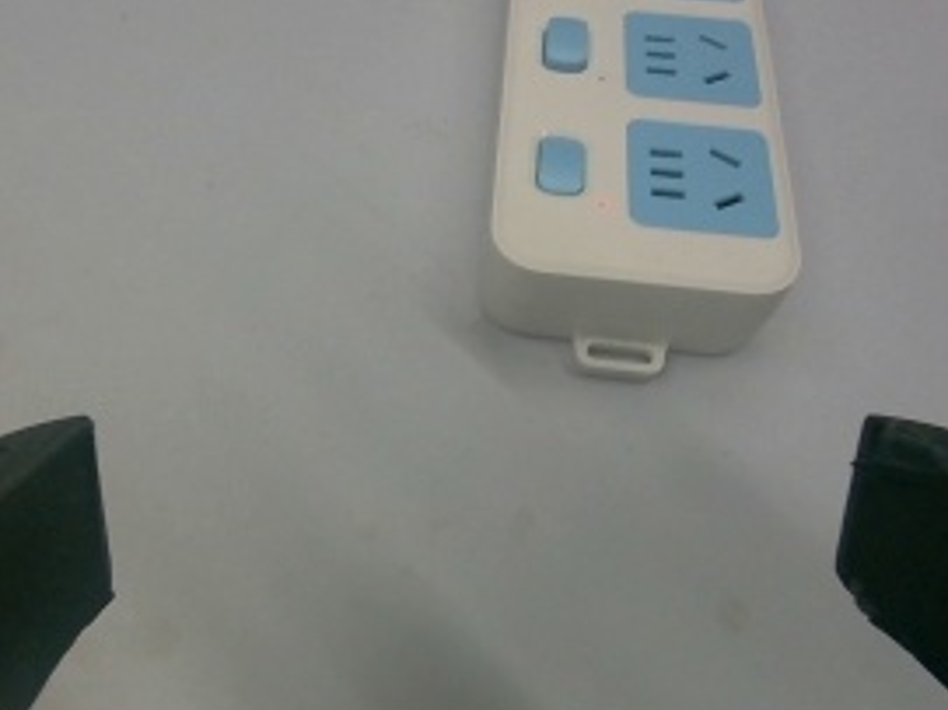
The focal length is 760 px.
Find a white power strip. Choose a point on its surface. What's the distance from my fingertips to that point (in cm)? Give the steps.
Where the fingertips would meet: pixel (464, 438), depth ≈ 11.2 cm
White power strip: pixel (638, 264), depth ≈ 16.9 cm
Ahead = object depth - fingertip depth = 16.9 - 11.2 = 5.7 cm
Right of the fingertips ≈ 4.3 cm
Down from the fingertips ≈ -3.5 cm
Total distance = √(ahead² + right² + down²) = √(5.7² + 4.3² + (-3.5)²) = 8.0 cm
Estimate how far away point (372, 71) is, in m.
0.240
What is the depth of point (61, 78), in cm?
23.9
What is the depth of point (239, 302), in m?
0.199
